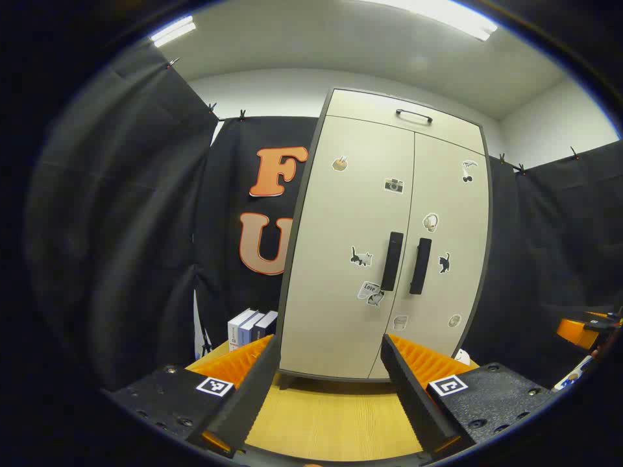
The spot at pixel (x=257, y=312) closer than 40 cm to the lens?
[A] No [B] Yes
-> [A]
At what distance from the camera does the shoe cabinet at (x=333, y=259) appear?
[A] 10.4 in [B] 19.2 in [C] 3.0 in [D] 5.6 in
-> [B]
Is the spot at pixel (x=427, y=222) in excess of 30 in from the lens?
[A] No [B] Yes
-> [A]
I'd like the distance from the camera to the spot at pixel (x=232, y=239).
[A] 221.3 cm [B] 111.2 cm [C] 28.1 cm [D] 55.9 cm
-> [B]
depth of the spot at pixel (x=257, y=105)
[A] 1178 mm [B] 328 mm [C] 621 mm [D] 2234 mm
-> [A]
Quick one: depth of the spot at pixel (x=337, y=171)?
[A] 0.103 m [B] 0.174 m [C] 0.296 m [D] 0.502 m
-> [D]
